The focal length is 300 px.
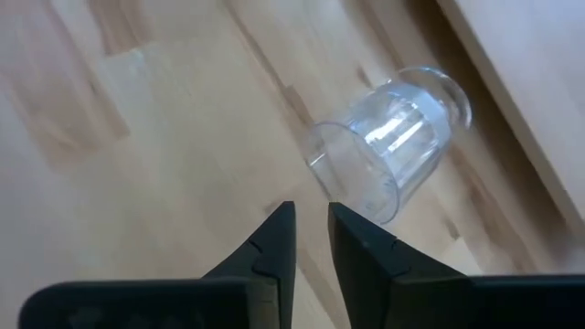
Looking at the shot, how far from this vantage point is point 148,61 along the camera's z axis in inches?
7.20

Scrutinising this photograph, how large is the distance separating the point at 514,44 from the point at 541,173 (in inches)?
4.36

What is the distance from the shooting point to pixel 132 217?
0.538 ft

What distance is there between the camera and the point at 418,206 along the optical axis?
23.4 cm

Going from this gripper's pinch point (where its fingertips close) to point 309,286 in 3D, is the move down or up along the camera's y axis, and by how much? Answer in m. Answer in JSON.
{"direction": "down", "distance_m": 0.061}

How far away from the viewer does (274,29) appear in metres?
0.218

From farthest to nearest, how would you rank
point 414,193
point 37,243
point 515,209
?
point 515,209, point 414,193, point 37,243

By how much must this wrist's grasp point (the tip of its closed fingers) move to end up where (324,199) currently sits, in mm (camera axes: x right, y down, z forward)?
(12, 6, 97)

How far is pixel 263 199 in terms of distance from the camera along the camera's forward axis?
0.629ft

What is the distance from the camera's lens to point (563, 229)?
0.289m

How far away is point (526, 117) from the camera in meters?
0.237

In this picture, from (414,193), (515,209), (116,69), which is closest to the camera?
(116,69)

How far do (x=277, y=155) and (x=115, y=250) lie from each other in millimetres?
108

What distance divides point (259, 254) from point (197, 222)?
0.392ft

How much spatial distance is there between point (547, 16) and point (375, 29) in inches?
6.76

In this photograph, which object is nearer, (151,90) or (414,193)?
(151,90)

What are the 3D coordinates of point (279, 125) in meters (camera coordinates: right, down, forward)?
(-0.008, -0.026, 0.205)

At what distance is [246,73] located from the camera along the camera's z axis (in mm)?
204

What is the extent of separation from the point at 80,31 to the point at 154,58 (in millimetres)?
42

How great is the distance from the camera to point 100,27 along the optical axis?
0.580ft

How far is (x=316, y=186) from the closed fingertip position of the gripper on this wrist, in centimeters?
9.8

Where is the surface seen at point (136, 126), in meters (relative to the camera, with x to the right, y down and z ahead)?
(-0.091, -0.022, 0.174)

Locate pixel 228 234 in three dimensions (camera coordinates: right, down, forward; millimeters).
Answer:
(-38, 43, 180)

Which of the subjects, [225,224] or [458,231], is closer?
[225,224]

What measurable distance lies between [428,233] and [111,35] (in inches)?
10.19

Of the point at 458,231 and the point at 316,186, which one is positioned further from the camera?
the point at 458,231

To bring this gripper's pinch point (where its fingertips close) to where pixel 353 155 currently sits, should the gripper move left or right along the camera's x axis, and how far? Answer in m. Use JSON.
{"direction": "right", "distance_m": 0.036}
